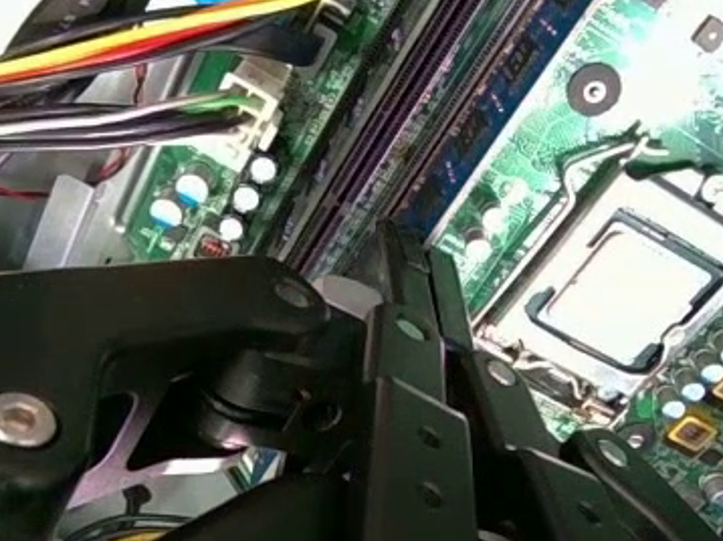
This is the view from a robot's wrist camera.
> what is distance of the spot at pixel x=182, y=535 to the camera
7.5 centimeters
> From where the camera is, is the spot at pixel x=410, y=160 the more distant one compared to the spot at pixel x=41, y=529? Return a boolean.
true
> Work out how far the spot at pixel x=370, y=485 is from the camera's viewpoint.
8.1 centimeters
> I'd like the distance from the camera to the spot at pixel x=374, y=483.
8.2 centimeters
> Compute the depth of the spot at pixel x=305, y=439 in camera coordinates.
11.5 centimeters
